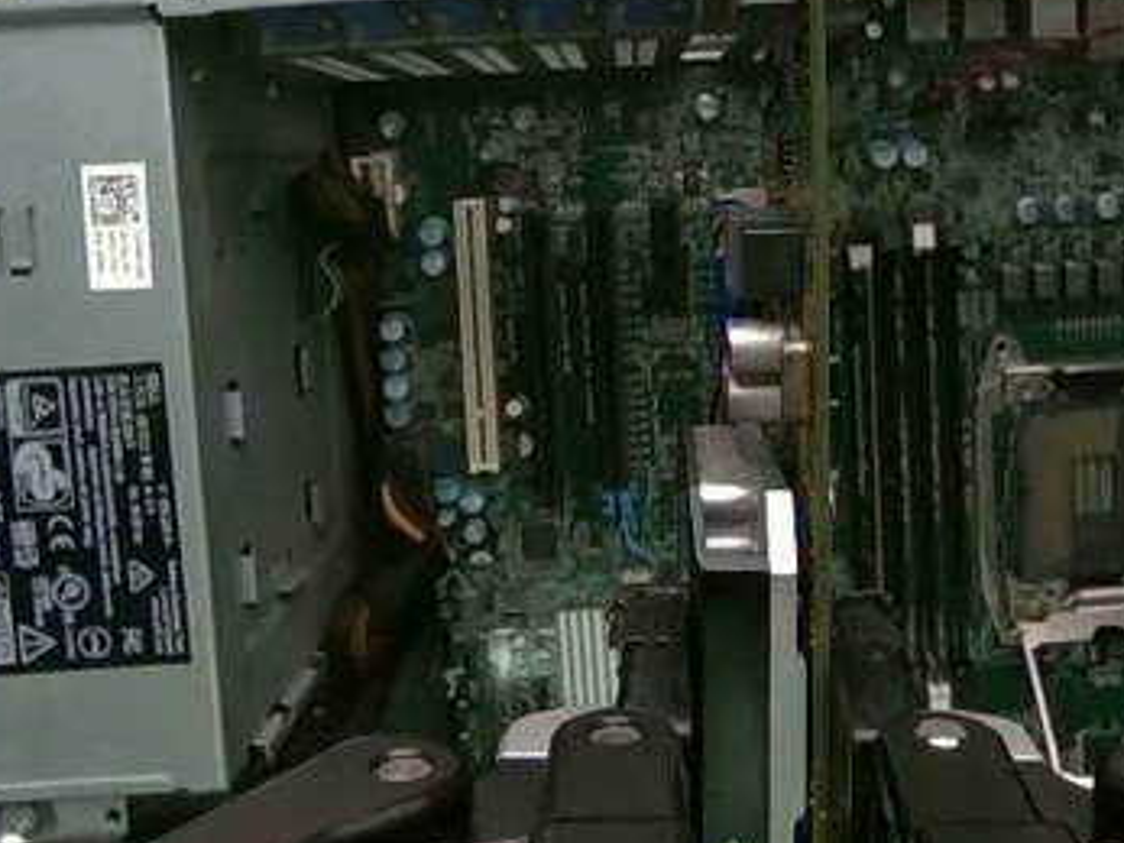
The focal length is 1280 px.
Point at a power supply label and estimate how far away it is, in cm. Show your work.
Pixel: (50, 462)
Endpoints: (42, 372), (70, 669)
Apparent size = √((70 − 42)² + (669 − 372)²) = 298 px
True size ≈ 6.3 cm
Distance = focal length × true size / apparent size = 1280 × 6.3 / 298 = 27.1 cm
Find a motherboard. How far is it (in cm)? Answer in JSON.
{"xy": [1093, 218], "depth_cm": 41.2}
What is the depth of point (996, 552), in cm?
42.0
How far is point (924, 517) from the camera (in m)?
0.418
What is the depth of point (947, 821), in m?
0.092
